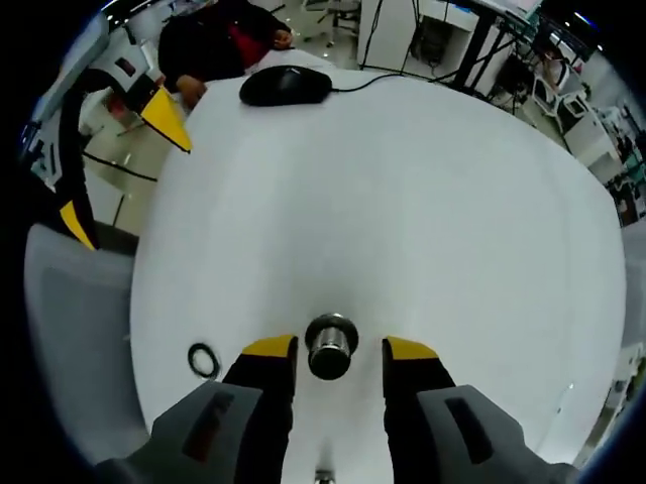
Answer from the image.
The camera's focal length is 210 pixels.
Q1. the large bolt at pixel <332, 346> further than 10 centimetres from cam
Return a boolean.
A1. false

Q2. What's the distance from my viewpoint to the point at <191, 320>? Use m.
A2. 0.151

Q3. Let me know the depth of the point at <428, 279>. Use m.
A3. 0.155

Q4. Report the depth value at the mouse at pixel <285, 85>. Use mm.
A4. 186

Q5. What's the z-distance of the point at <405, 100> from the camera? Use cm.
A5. 20.2

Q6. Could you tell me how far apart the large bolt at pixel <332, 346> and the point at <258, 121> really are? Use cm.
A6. 22.9

